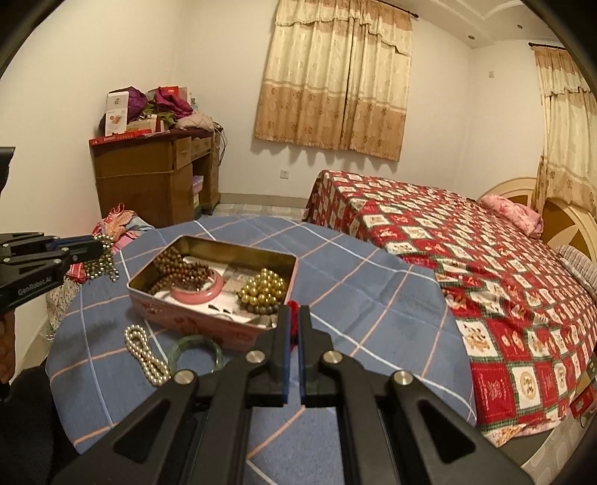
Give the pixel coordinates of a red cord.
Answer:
(295, 310)

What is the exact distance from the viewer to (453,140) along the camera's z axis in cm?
197.4

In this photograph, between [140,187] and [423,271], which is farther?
[140,187]

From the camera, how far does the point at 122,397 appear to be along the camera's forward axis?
145 mm

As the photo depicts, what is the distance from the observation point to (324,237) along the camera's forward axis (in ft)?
1.585

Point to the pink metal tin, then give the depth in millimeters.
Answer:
[194, 317], 219 millimeters

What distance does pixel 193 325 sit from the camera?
22.6 cm

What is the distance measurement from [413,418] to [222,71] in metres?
2.478

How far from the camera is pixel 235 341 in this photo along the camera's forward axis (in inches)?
8.86

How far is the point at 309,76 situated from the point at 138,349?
7.548ft

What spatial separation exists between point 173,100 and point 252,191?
1302mm

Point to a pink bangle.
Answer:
(200,293)

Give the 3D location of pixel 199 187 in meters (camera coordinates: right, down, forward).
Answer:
(-0.734, -0.535, 1.677)

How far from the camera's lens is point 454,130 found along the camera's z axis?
190.6 centimetres

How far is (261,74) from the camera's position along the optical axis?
5.433 ft

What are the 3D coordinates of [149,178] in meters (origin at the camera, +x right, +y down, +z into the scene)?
(-0.770, -0.414, 1.018)

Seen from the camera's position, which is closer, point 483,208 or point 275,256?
point 275,256

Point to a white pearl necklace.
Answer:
(144, 353)

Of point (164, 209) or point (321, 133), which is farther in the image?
point (321, 133)

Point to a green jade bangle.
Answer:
[198, 349]

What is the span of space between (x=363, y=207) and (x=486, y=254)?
1.566 feet

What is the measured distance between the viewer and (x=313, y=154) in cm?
213.6
